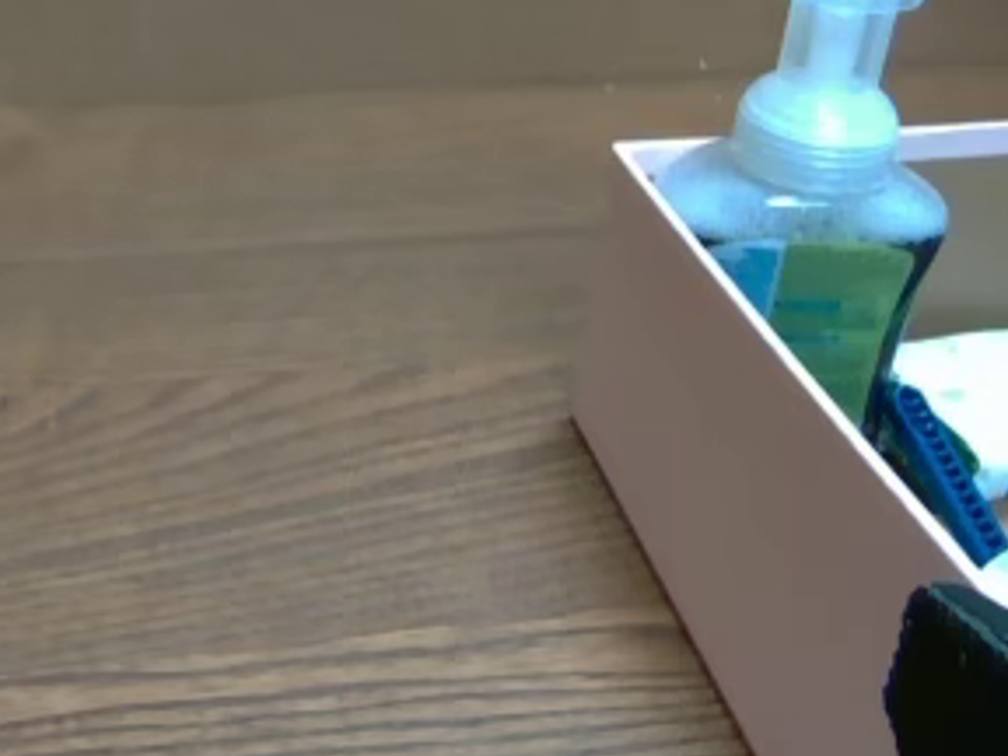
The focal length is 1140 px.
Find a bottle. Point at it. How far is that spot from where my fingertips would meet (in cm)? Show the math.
Where the fingertips would meet: pixel (335, 626), depth ≈ 9.5 cm
Bottle: pixel (820, 222), depth ≈ 30.5 cm
Forward = object depth - fingertip depth = 30.5 - 9.5 = 21.0 cm
Right of the fingertips ≈ 12.9 cm
Down from the fingertips ≈ -3.4 cm
Distance = √(forward² + right² + down²) = √(21.0² + 12.9² + (-3.4)²) = 24.9 cm
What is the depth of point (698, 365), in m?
0.29
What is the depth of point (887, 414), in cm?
34.7
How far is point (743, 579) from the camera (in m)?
0.27
